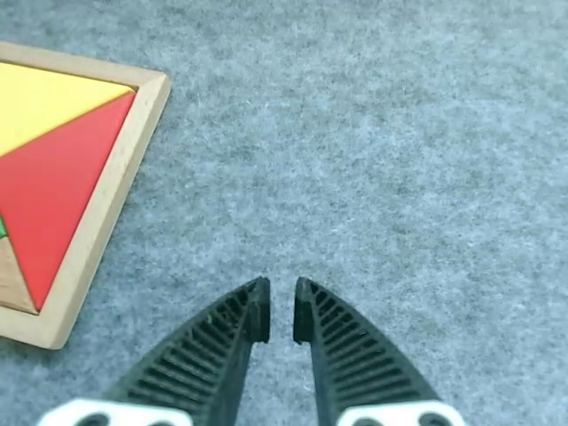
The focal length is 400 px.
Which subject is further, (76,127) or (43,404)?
(76,127)

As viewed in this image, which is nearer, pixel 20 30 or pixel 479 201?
pixel 479 201

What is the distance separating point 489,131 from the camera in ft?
0.569

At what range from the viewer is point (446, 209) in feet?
0.534

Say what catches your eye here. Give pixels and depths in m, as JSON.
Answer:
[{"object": "red triangle", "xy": [63, 177], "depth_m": 0.163}]

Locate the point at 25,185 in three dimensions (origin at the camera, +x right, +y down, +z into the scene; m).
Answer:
(-0.109, -0.011, 0.162)

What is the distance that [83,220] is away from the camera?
15.8cm

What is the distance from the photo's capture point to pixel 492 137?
17.2 cm

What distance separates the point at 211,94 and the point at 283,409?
0.446 feet

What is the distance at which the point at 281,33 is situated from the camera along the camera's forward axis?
195 mm

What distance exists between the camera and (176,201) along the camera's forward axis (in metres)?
0.169

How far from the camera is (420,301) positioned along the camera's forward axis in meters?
0.152

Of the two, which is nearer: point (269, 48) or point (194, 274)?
point (194, 274)

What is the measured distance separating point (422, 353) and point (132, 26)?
200mm

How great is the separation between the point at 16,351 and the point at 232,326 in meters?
0.104

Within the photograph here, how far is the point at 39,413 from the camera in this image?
14.4 cm

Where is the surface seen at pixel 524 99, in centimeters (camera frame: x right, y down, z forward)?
(10.2, -5.0, 17.8)

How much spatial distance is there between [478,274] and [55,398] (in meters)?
0.164
